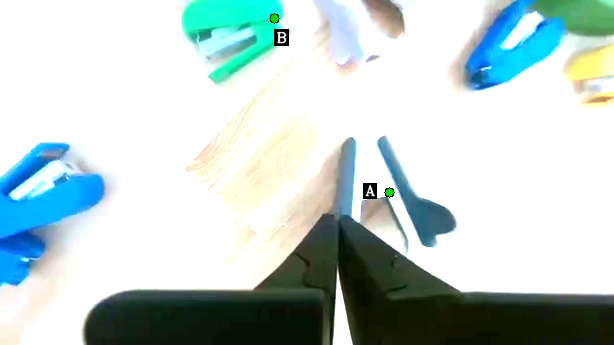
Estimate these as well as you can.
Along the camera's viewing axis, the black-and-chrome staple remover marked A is 133 millimeters out.
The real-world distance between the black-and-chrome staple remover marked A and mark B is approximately 84 millimeters.
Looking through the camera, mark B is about 119 millimeters away.
